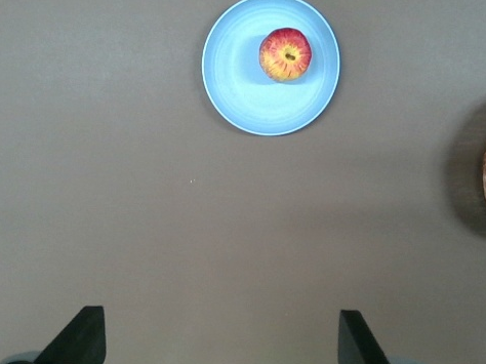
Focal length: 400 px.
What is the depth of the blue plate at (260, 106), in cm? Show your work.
Actual size ≈ 19.8 cm
Edges: (202, 64), (338, 64)
Size in pixels = 338 − 202 = 136 px
Distance = focal length × actual size / size in pixels = 400 × 19.8 / 136 = 58.2 cm
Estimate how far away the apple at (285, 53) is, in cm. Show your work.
Actual size ≈ 7.0 cm
Edges: (285, 28), (285, 81)
Size in pixels = 81 − 28 = 53 px
Distance = focal length × actual size / size in pixels = 400 × 7.0 / 53 = 52.8 cm
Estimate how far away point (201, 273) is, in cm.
67.1
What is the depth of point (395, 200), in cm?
63.6
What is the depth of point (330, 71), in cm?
57.7
